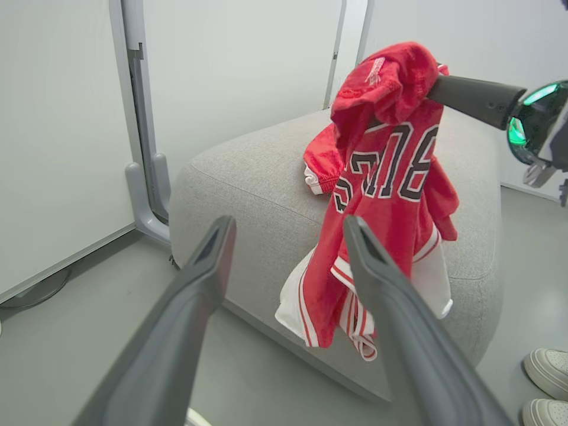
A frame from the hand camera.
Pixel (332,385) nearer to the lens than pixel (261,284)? No
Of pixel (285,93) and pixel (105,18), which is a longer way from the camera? Pixel (285,93)
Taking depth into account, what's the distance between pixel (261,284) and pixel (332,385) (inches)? Roughly 10.0 inches
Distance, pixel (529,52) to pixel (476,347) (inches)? Roughly 50.0 inches
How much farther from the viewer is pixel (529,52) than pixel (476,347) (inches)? Roughly 27.0 inches
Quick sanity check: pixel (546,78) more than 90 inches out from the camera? No
